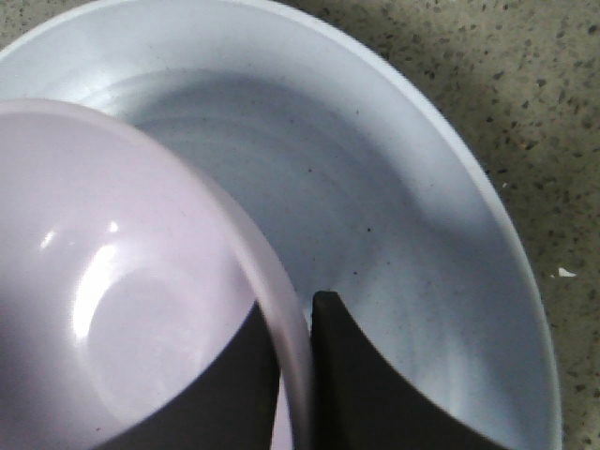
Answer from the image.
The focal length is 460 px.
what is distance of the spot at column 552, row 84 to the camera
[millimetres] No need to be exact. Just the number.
133
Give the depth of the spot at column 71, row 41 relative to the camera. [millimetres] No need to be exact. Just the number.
163
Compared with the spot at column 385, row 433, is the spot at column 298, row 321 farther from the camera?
Yes
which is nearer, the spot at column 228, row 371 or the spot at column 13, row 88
spot at column 228, row 371
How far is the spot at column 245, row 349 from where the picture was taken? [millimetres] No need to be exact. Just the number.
87
